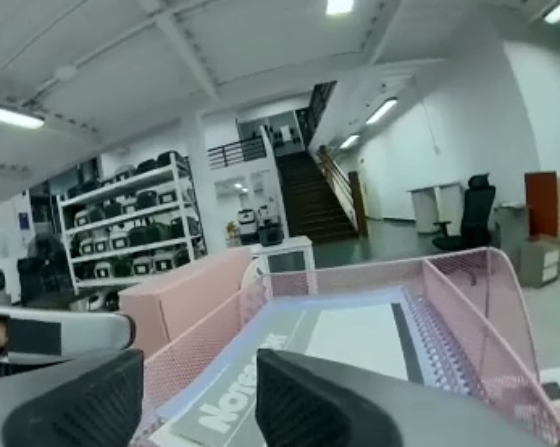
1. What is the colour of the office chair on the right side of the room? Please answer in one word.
Black
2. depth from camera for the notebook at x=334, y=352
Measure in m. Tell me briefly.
The notebook at x=334, y=352 lies at roughly 0.20 m from the camera.
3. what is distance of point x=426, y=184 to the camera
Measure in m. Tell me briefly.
The camera is separated from point x=426, y=184 by 4.10 m.
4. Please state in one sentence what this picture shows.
The picture shows a notebook lying in a mesh basket in the foreground of a large indoor room, with a staircase and loaded shelves in the background.
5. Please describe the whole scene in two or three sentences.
The view is of a spacious indoor room with white walls and ceiling lights, seen past the dark gripper fingers at the bottom of the image. A pink mesh basket holding a spiral-bound notebook occupies the foreground, with a pink box-shaped object beside it. Behind them are a white shelving unit filled with similar dark and light items, a staircase leading to an upper level, and an office chair on the right.
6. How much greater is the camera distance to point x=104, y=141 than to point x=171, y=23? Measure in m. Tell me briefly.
Along the optical axis, point x=104, y=141 is offset behind point x=171, y=23 by 1.48 m.
